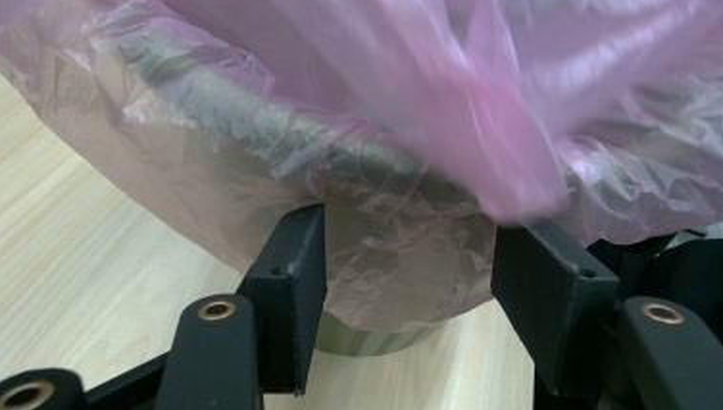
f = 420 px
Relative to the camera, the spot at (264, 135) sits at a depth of 3.6 in.
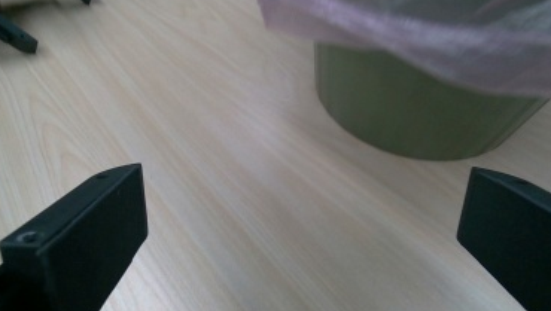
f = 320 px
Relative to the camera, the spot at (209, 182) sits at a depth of 8.8 in.
